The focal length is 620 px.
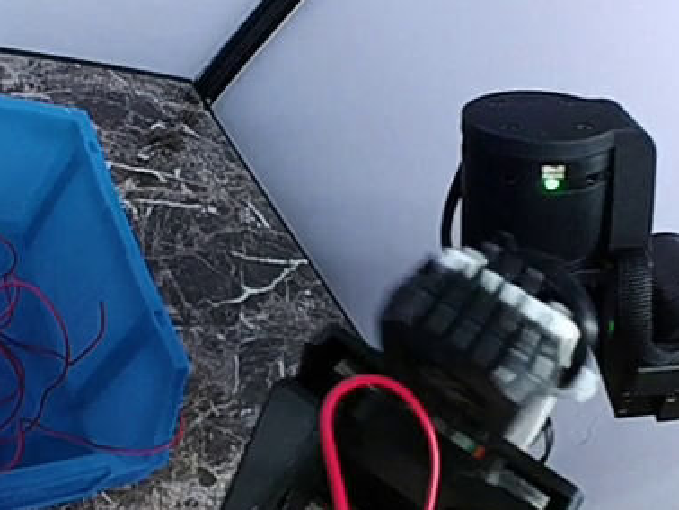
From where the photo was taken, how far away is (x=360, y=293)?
2.541 ft

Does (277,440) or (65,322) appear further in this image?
(65,322)

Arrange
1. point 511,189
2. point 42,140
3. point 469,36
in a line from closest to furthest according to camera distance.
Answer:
1. point 511,189
2. point 42,140
3. point 469,36

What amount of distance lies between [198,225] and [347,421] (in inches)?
18.01

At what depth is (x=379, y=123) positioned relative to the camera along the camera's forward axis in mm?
739

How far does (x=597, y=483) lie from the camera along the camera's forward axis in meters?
0.629

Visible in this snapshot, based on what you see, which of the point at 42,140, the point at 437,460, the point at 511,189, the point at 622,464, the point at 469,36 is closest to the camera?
the point at 437,460

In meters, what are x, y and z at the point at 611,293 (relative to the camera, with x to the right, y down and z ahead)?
(0.104, 0.015, 0.220)

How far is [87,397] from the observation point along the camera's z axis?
37.0 centimetres

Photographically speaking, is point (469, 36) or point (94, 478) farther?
point (469, 36)

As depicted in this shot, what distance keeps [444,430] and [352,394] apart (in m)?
0.030

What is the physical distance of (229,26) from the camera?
2.608 ft

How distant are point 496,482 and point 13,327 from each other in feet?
1.118

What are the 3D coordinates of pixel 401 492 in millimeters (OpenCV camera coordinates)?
(20, 78, 193)

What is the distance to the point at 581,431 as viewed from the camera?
2.091ft

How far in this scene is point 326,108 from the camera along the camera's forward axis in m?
0.778

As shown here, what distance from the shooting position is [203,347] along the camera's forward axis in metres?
0.505

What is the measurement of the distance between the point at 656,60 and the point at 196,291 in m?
0.517

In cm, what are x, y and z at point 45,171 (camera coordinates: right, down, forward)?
(-21.1, -6.0, 40.7)

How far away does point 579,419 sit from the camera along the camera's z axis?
0.637 m

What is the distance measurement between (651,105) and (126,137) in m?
0.551

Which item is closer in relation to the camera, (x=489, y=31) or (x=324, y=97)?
(x=489, y=31)

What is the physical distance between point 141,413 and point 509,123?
257 millimetres
